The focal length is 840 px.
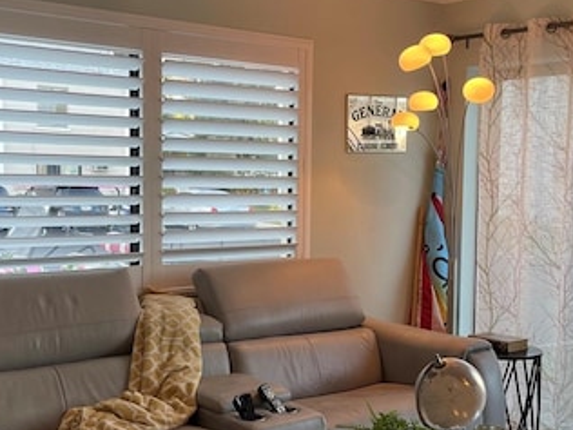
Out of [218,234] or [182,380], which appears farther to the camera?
[218,234]

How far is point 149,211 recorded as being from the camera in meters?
4.06

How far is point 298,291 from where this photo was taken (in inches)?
166

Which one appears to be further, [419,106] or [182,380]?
[419,106]

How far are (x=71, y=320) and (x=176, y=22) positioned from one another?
155 cm

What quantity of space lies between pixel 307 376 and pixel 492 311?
53.5 inches

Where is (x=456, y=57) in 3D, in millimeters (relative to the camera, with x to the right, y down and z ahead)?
(1041, -967, 5155)

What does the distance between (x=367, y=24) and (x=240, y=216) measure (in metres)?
1.40

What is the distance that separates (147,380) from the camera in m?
3.48

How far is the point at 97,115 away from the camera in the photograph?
12.7 feet

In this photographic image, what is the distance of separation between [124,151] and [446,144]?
2123 millimetres

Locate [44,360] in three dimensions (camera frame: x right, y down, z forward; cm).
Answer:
(-98, 59, 341)

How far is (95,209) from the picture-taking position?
390 centimetres

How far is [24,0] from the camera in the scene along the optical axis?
12.0 feet

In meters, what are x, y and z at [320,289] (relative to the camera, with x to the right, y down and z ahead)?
(0.17, 0.38, 4.31)

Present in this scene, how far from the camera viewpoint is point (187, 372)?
350 cm

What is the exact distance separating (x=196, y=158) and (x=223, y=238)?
439 millimetres

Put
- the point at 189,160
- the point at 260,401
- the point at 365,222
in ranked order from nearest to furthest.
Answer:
the point at 260,401 < the point at 189,160 < the point at 365,222

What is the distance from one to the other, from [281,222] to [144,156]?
0.91 metres

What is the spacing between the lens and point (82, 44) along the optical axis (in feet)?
12.6

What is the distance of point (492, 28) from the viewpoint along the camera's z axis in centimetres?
477

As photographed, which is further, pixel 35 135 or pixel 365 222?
pixel 365 222

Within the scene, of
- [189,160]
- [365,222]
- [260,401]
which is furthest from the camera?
[365,222]
